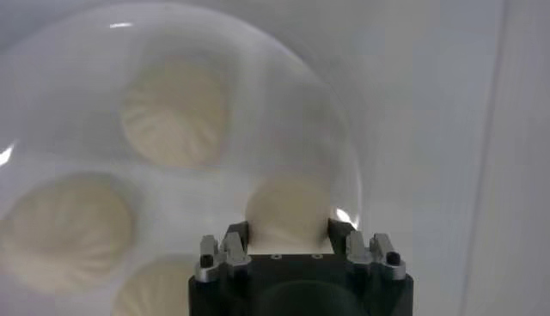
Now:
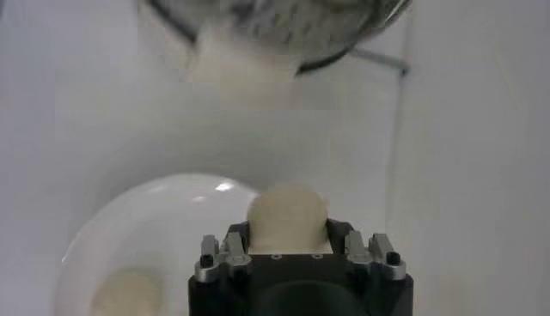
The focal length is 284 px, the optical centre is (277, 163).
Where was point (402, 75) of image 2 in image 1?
out of view
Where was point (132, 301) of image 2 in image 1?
[83, 228]
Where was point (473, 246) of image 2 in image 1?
out of view
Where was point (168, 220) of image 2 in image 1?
[134, 94]
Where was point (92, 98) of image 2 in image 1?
out of view
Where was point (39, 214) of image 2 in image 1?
out of view
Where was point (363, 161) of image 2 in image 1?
[454, 23]
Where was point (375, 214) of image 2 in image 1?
[469, 110]
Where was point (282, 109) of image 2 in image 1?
out of view
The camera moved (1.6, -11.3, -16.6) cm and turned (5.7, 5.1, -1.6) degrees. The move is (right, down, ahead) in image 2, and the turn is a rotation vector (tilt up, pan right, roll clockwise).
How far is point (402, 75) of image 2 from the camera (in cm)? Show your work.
In image 1: out of view, so can't triangulate
Estimated depth ≈ 53.8 cm
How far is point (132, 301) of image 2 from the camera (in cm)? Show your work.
In image 1: (83, 228)
Lens distortion: small
Without the rotation = (83, 228) rotated by (-5.7, -5.1, 1.6) degrees = (35, 258)
Shift in x = 35 - 132 = -97 px
Pixels from centre = 35 - 277 = -242 px
Depth = (focal length · move right - pixels from centre · move ahead) / shift = (284 · 1.6 - (-242) · (-16.6)) / (-97) = (454.4 - 4017.2) / (-97) = -3562.8 / (-97) = 36.7 cm
